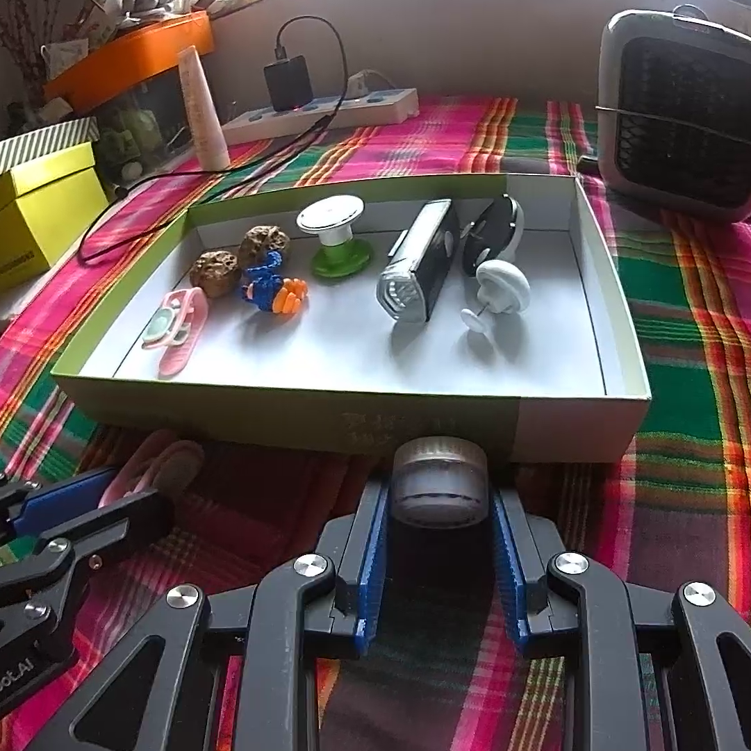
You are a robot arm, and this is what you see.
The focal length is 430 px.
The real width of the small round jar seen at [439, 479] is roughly three centimetres.
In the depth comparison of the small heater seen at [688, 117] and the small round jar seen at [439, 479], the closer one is the small round jar.
